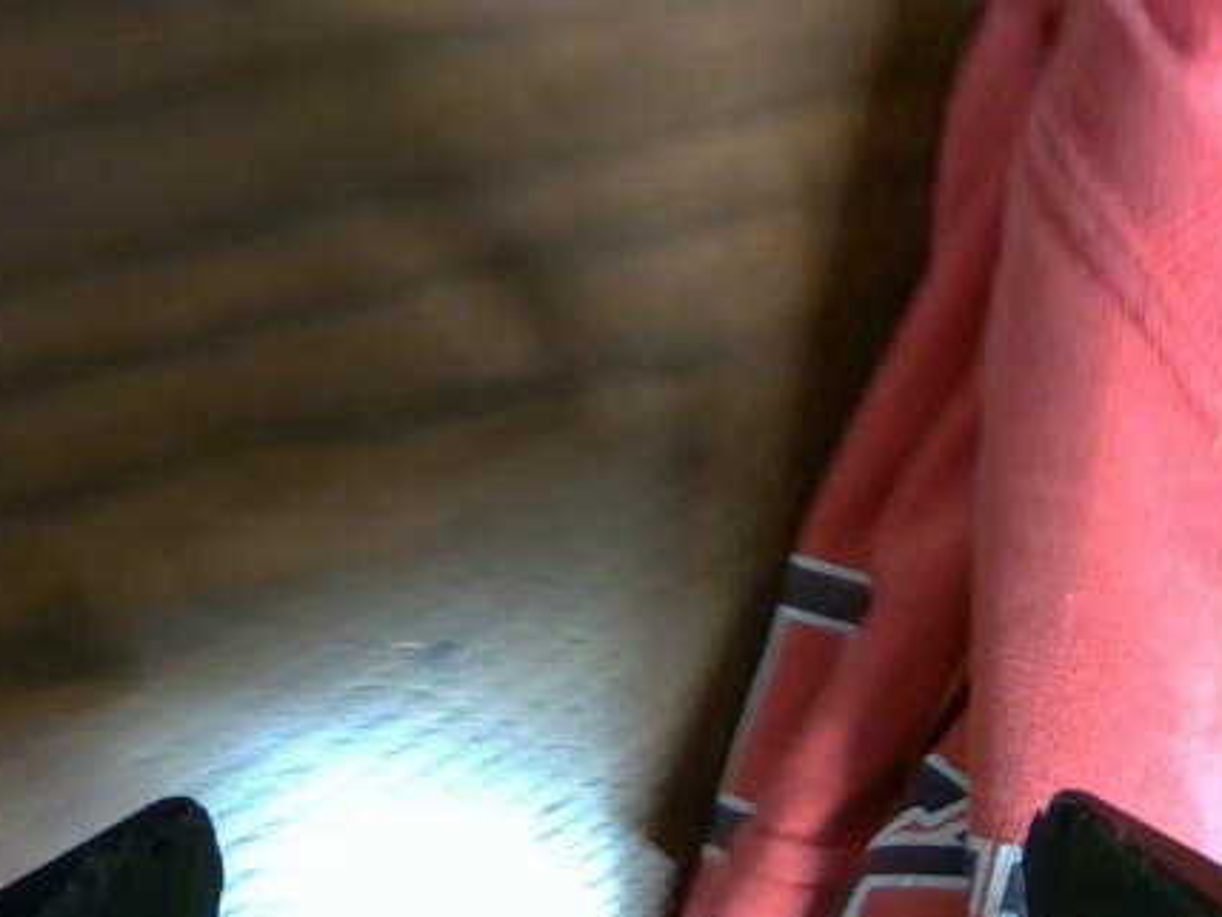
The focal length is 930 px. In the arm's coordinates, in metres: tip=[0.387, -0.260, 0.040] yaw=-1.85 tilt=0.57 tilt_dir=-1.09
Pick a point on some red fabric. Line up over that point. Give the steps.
Red fabric: at (1174, 544)
Spot straight below the gripper: (487, 721)
Gap right in the picture ≈ 0.078 m
Gap up in the picture ≈ 0.029 m
Picture right, in the arm's axes = (cos(yaw), sin(yaw)) = (cos(-1.85), sin(-1.85)) = (-0.276, -0.961)
Picture up, in the arm's axes = (-sin(yaw), cos(yaw)) = (0.961, -0.276)
Move = gap right · picture right + gap up · picture up = 0.078 · (-0.276, -0.961) + 0.029 · (0.961, -0.276) = (0.006, -0.083) m
New position = tip + move = (0.387, -0.260) + (0.006, -0.083) = (0.393, -0.343) m
Distance to move = √(0.006² + (-0.083)²) = 0.083 m
Lined up to begin with (within 0.02 m)? 0.083 ≥ 0.02, so no
